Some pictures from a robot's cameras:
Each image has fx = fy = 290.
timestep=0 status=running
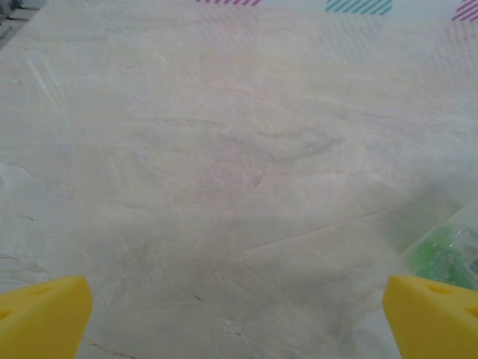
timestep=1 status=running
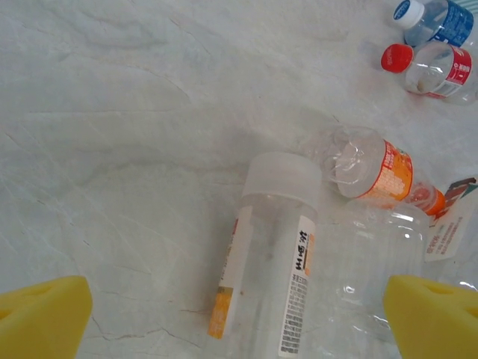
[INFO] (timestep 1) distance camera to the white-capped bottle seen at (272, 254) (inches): 7.5
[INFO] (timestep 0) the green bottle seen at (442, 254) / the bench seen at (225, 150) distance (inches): 6.3
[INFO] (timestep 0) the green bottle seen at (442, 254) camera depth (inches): 7.1
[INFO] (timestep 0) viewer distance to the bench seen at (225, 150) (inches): 8.8
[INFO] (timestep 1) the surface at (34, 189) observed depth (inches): 7.5
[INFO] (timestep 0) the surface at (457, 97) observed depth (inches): 11.1
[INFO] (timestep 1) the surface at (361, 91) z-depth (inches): 13.5
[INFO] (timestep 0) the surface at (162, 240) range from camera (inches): 7.0
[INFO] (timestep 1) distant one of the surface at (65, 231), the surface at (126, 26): surface at (126, 26)
